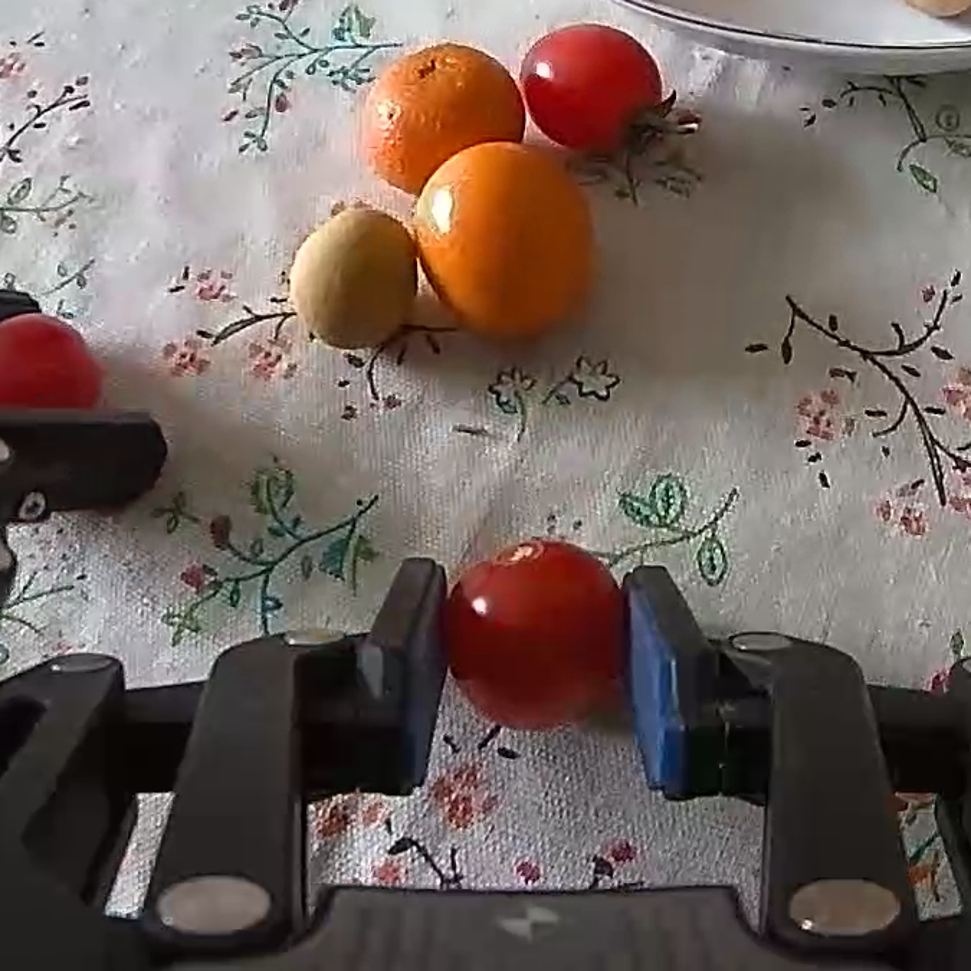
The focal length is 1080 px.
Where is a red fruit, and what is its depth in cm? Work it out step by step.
Pixel: (537, 623)
Opposite edges: (535, 541), (535, 728)
Size in pixels = 728 - 541 = 187 px
Real size ≈ 2.5 cm
Depth = focal length × real size / size in pixels = 1080 × 2.5 / 187 = 14.4 cm
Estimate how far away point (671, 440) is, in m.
0.190
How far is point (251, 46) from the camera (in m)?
0.261
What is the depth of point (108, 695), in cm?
8.4
